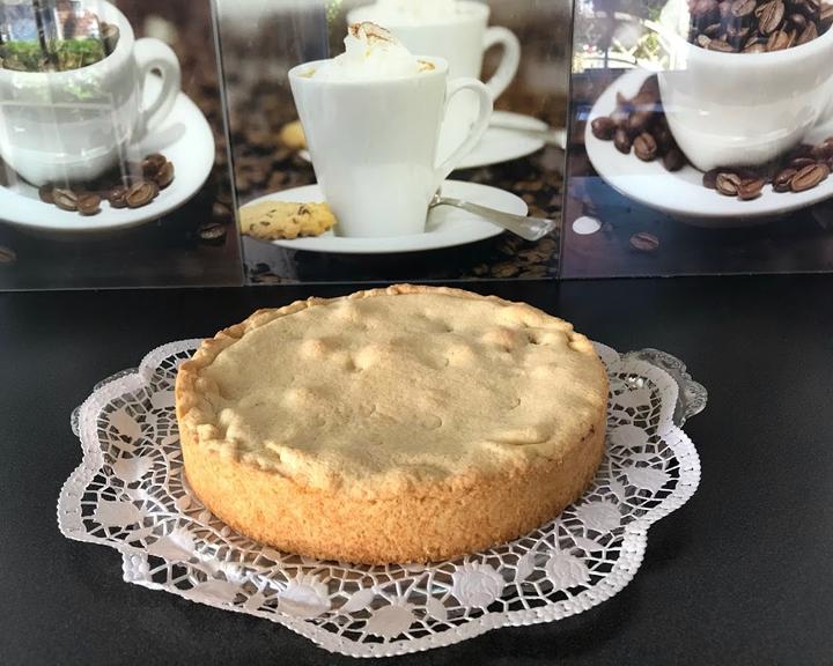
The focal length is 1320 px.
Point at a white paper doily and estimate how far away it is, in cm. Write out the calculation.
Position in the image: (391, 594)
Endpoints: (58, 520), (692, 493)
Span in the image = √((692 − 58)² + (520 − 493)²) = 635 px
True span ≈ 36.4 cm
Distance from the camera = focal length × true span / span in the image = 1320 × 36.4 / 635 = 75.7 cm
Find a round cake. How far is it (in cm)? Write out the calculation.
Position in the image: (391, 424)
Endpoints: (179, 431), (603, 414)
Span in the image = √((603 − 179)² + (431 − 414)²) = 424 px
True span ≈ 25.2 cm
Distance from the camera = focal length × true span / span in the image = 1320 × 25.2 / 424 = 78.5 cm
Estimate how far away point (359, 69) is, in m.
1.027
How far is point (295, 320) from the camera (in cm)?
90.5
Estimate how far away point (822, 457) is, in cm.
85.5
